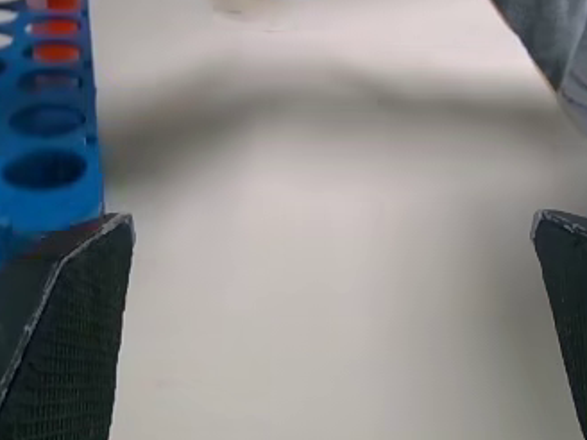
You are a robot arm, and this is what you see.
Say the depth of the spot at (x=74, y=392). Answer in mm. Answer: 77 mm.
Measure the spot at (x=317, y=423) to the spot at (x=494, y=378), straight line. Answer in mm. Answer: 61 mm.
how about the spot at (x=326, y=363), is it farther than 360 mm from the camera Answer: No.
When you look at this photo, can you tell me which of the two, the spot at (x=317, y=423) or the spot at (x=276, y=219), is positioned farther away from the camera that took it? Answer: The spot at (x=276, y=219).
